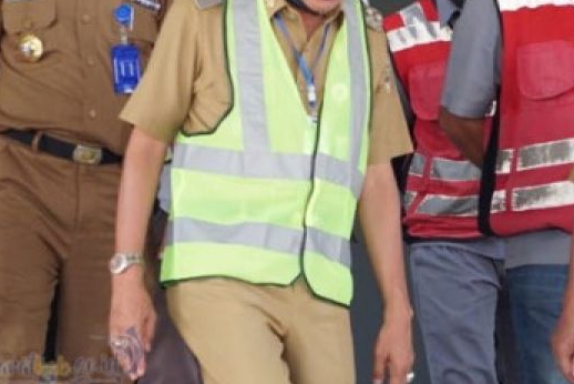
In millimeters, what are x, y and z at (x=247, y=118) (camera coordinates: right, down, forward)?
(-87, -164, 9135)

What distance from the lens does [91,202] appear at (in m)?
10.5

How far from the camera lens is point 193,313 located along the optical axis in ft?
29.7

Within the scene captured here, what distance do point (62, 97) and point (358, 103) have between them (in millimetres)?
1431

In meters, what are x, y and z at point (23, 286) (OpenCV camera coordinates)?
(-0.67, 0.24, 10.55)

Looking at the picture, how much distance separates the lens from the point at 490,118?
10.8m

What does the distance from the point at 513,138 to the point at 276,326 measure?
181 centimetres

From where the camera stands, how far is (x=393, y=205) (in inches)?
378

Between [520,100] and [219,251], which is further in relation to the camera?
[520,100]

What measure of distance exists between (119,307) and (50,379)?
1470 mm

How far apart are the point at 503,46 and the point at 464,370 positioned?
1.00 meters

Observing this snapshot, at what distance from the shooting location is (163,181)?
9.61 meters

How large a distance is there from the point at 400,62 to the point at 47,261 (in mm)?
1812

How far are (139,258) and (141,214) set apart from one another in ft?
0.32

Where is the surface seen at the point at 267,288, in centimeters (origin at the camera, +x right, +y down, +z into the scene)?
(-4, 21, 910)

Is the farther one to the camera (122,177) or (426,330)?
(426,330)

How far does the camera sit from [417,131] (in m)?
11.8

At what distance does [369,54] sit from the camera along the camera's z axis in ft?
31.2

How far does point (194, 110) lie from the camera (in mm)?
9206

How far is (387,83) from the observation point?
9597 millimetres
